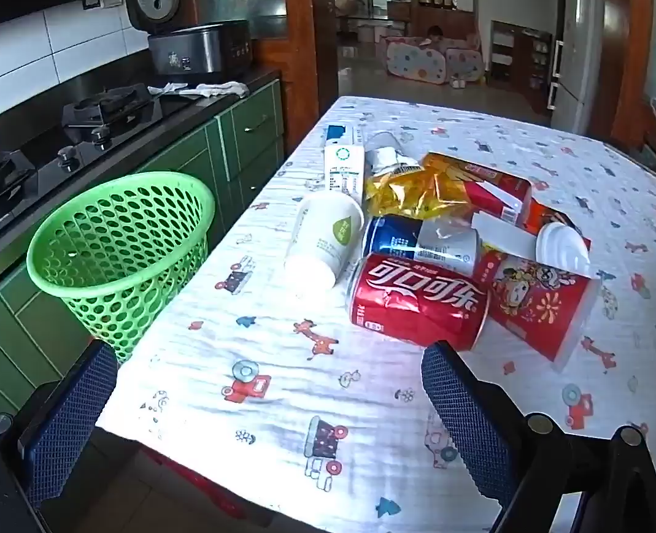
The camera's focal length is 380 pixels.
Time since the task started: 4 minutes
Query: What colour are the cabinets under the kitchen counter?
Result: The cabinets are green.
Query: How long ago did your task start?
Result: My task started 4 minutes ago.
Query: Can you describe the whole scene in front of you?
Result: I'm in a kitchen, facing a table covered with a white cloth printed with animals and vehicles. A pile of cans, cups and packaging sits on the table, and a green plastic basket is to its left. Behind the basket is a counter with a gas stove, and another room is visible in the background.
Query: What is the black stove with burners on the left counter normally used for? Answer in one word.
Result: Cooking
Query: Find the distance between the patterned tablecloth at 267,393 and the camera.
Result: 11.3 inches
